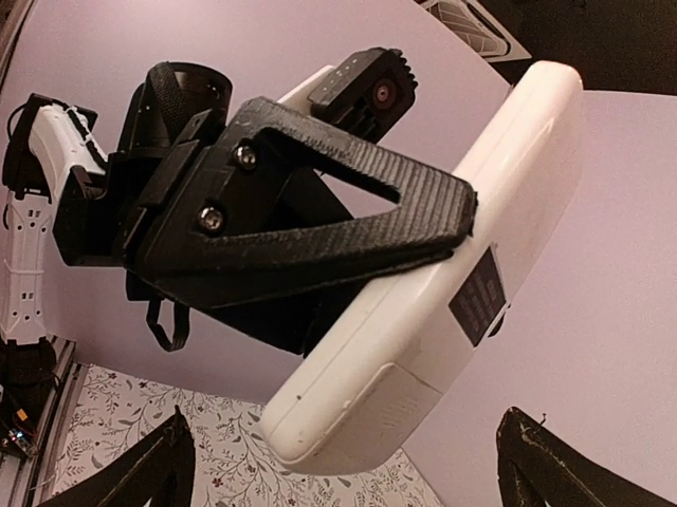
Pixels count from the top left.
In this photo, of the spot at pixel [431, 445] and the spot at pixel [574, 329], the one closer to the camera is the spot at pixel [574, 329].
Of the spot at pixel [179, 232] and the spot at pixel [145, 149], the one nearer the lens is the spot at pixel [179, 232].
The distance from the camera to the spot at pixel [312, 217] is 0.138 meters.
